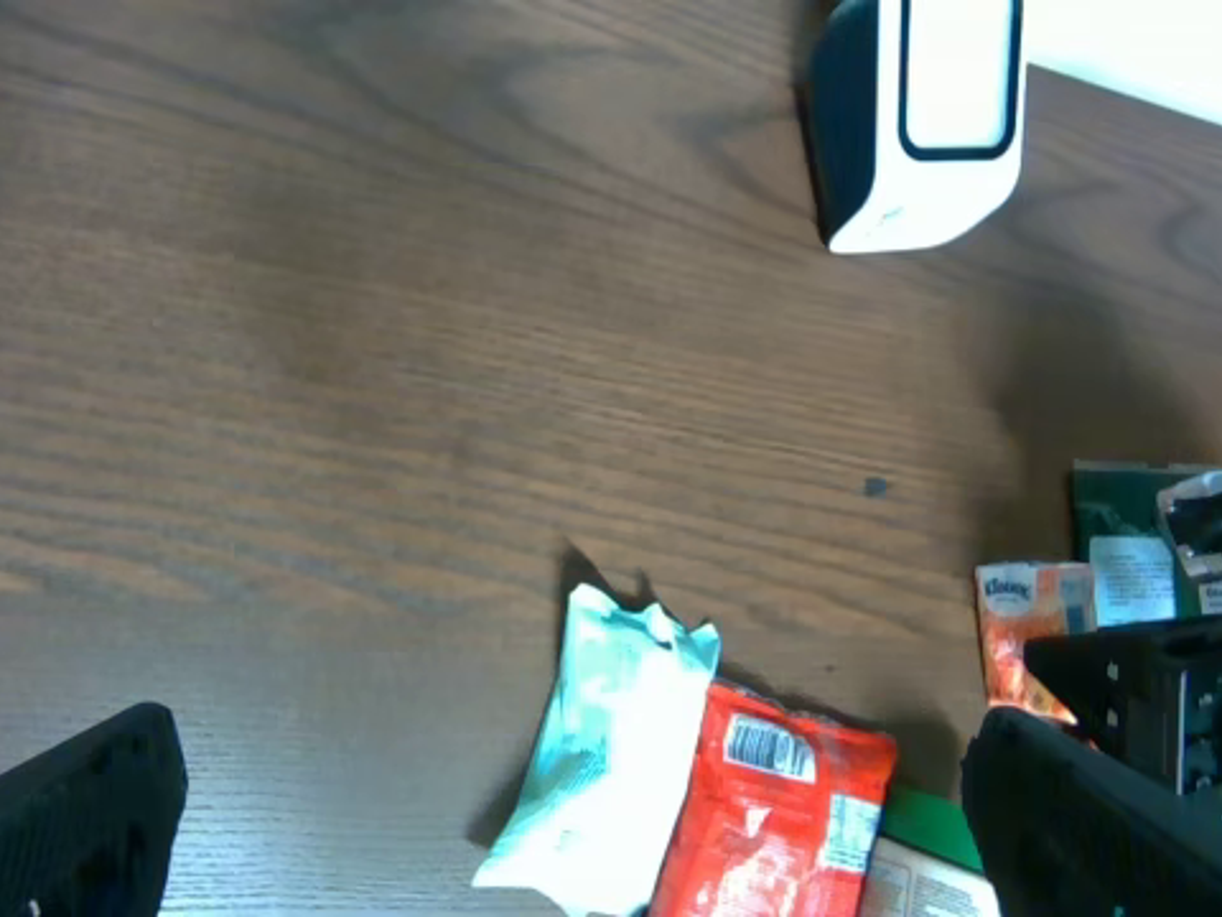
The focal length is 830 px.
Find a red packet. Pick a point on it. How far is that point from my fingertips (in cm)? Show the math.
Where the fingertips would meet: pixel (557, 751), depth ≈ 9.5 cm
Red packet: pixel (790, 773), depth ≈ 36.3 cm
Ahead = object depth - fingertip depth = 36.3 - 9.5 = 26.8 cm
Right of the fingertips ≈ 10.0 cm
Down from the fingertips ≈ 10.5 cm
Straight-line distance = √(ahead² + right² + down²) = √(26.8² + 10.0² + 10.5²) = 30.5 cm
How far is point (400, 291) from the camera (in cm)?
36.8
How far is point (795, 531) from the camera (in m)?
0.414
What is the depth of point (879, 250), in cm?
45.2
